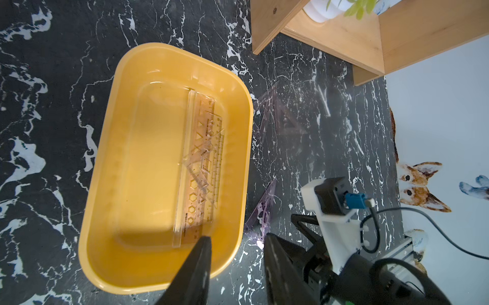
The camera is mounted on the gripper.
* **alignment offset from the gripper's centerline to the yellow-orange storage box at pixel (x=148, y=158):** Left 5 inches / down 1 inch
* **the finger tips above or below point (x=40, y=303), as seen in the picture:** Above
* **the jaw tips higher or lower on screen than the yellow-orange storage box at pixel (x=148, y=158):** Lower
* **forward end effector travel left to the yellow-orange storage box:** 5 inches
